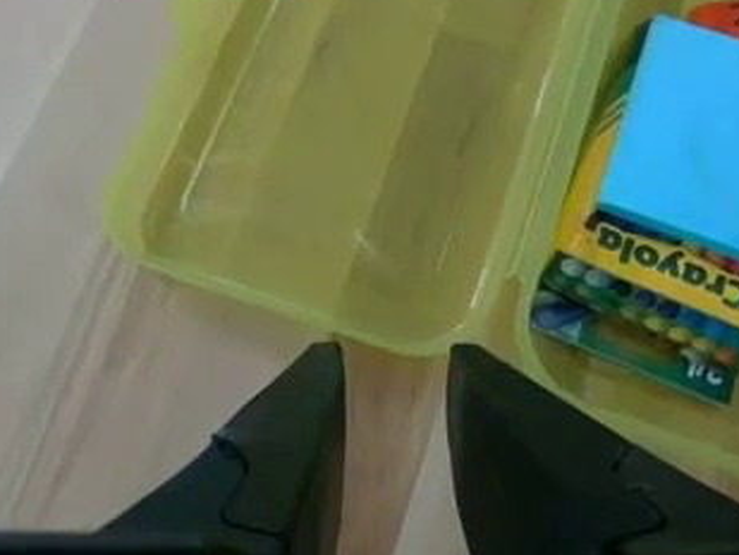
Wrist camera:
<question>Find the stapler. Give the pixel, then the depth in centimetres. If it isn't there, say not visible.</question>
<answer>not visible</answer>
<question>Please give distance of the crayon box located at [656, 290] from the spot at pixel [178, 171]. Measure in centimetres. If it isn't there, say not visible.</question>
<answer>17.3 cm.</answer>
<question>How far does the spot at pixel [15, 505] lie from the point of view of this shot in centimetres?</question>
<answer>25.3 cm.</answer>
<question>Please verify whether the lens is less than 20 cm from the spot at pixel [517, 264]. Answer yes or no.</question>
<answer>No.</answer>
